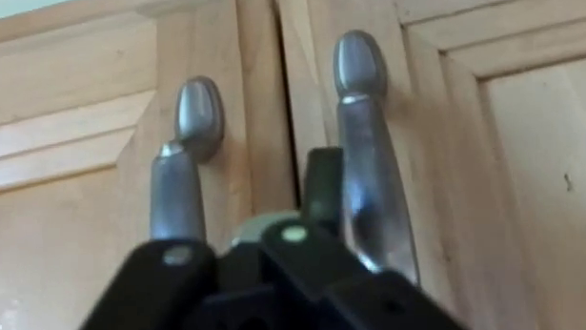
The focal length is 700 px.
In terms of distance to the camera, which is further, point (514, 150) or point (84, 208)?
point (84, 208)

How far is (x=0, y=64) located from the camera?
253 mm

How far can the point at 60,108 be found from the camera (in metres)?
0.241

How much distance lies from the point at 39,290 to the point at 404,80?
0.129 m

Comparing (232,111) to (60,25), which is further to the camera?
(60,25)

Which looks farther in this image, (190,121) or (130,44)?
(130,44)

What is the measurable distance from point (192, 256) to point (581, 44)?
144mm

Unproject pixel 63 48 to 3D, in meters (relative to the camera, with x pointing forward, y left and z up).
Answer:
(0.248, 0.078, 0.040)

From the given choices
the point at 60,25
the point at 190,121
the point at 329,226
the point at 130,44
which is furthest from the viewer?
the point at 60,25

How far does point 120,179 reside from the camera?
0.232 metres

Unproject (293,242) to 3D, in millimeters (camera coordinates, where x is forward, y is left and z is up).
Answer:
(118, 0, -13)

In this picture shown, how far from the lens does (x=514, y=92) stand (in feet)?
0.669

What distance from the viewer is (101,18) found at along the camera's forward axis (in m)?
0.256

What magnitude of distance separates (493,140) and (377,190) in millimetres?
49

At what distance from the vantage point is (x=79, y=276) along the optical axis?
0.226 metres

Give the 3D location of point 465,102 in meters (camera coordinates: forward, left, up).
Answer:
(0.204, -0.052, 0.019)

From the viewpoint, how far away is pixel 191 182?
7.59 inches

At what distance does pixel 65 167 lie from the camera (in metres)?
0.239

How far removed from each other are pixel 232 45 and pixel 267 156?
0.134ft

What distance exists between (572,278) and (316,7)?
116 millimetres

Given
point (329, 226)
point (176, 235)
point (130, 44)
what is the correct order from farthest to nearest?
point (130, 44) > point (176, 235) > point (329, 226)

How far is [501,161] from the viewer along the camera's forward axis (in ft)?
0.649

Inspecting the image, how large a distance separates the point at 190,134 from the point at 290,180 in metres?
0.033
